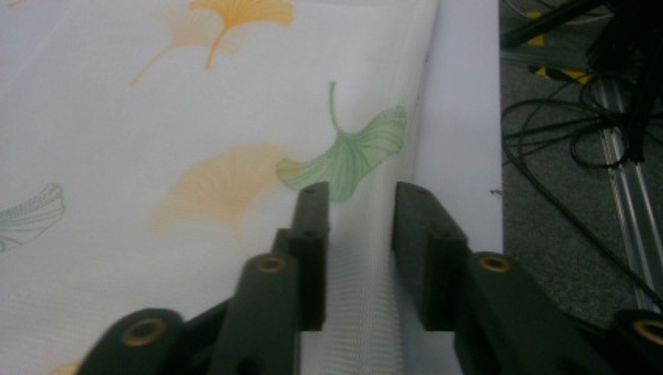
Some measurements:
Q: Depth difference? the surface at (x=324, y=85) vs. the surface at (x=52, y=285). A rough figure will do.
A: 0.06 m
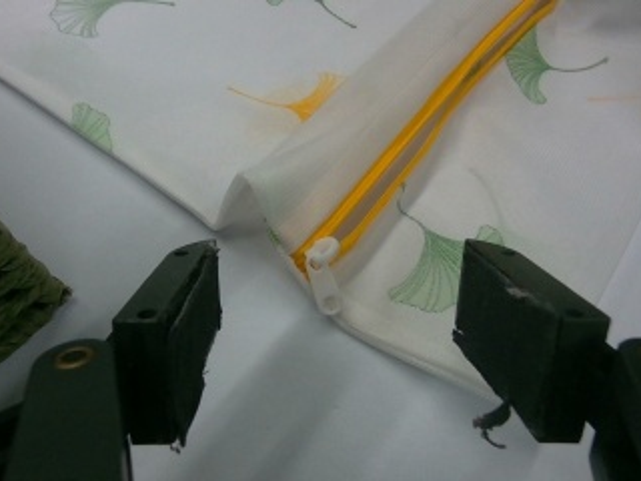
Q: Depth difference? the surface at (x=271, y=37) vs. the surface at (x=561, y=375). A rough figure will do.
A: 0.15 m
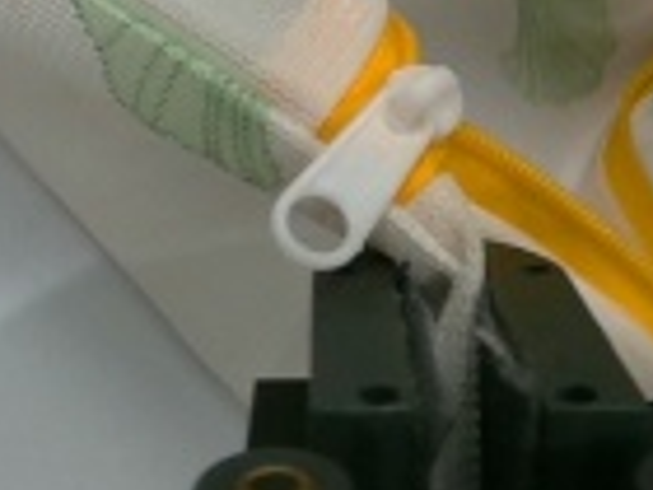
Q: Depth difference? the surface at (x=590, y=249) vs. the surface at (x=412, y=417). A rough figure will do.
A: 0.03 m
